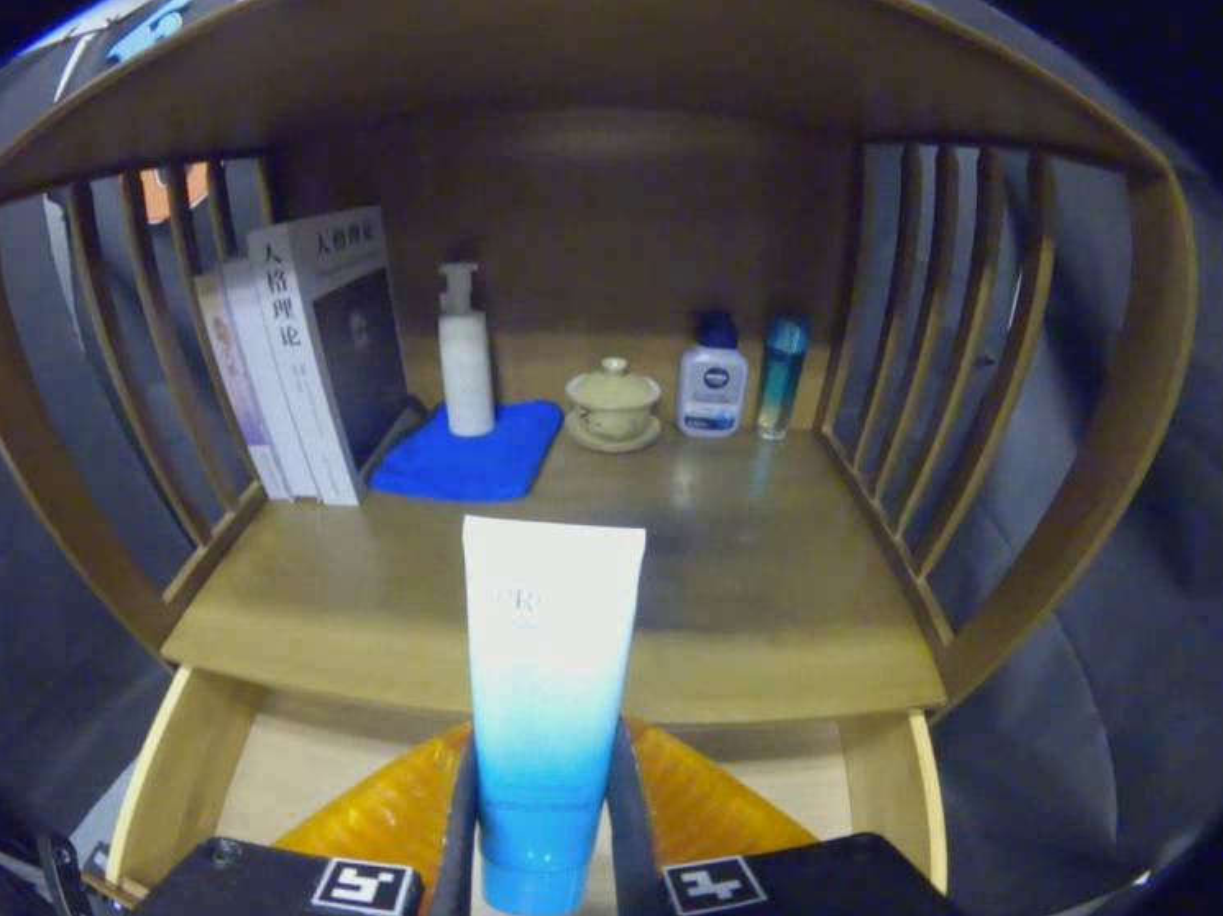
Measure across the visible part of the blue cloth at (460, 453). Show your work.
True span ≈ 13.9 cm
Edges: (385, 458), (547, 449)
Span in the image = √((547 − 385)² + (458 − 449)²) = 162 px
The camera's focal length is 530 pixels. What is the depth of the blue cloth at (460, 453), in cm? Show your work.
Depth = focal length × true span ÷ span in the image = 530 × 13.9 ÷ 162 = 45.5 cm
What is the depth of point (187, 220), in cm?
25.3
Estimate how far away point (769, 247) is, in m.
0.377
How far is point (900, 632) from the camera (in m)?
0.281
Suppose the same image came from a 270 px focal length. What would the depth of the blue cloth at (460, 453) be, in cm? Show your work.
Depth = focal length × true span ÷ span in the image = 270 × 13.9 ÷ 162 = 23.2 cm
